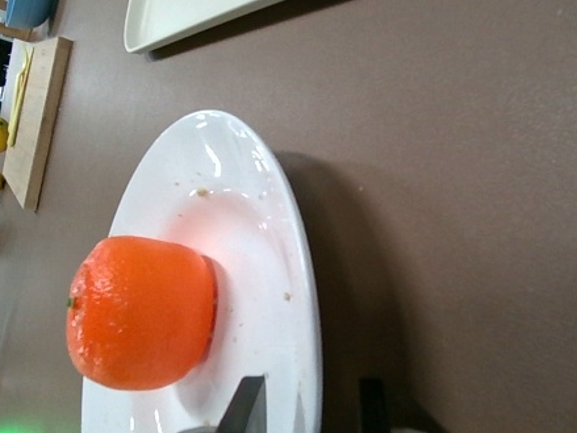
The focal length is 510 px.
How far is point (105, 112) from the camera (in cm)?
48.6
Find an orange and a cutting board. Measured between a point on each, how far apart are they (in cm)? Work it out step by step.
Orange: at (142, 299), depth ≈ 22.3 cm
Cutting board: at (25, 158), depth ≈ 74.9 cm
Gap across the image ≈ 40.8 cm
Depth gap = 74.9 - 22.3 = 52.6 cm
Distance = √(gap across the image² + depth gap²) = √(40.8² + 52.6²) = 66.6 cm
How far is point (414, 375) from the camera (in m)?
0.156
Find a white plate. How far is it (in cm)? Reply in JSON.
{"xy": [209, 191], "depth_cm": 24.4}
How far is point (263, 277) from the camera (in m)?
0.221
